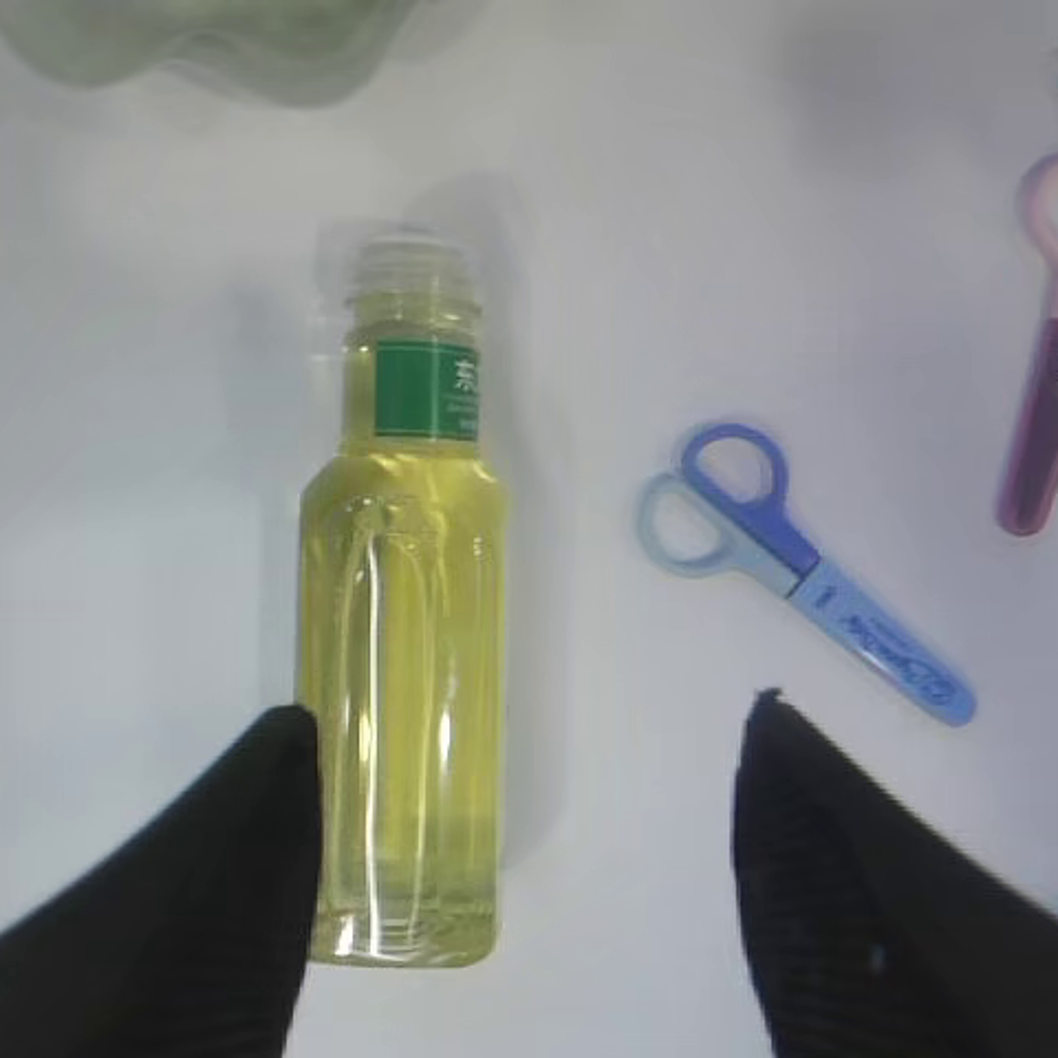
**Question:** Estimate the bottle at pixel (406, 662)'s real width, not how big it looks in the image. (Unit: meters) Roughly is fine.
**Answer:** Approximately 0.06 meters

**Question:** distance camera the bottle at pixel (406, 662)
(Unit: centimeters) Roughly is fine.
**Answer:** Approximately 29 centimeters

